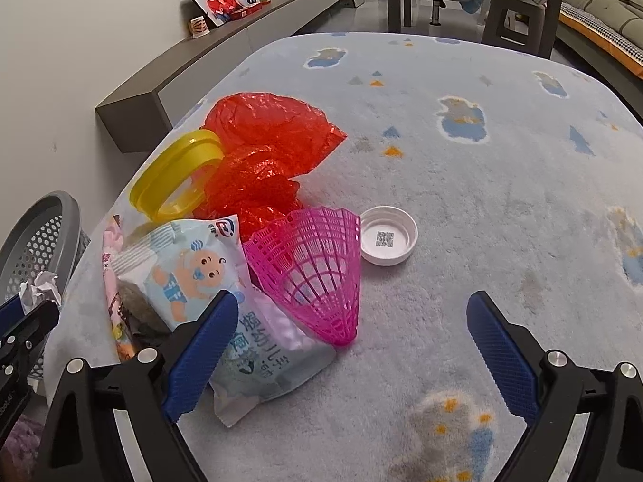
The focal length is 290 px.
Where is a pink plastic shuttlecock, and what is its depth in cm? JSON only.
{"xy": [303, 258], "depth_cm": 13.9}
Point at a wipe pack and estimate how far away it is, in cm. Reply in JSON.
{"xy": [184, 262], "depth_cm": 11.5}
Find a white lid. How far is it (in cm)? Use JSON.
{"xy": [387, 230], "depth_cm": 19.6}
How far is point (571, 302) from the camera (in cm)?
15.0
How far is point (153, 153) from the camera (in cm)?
28.4
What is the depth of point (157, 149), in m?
0.287
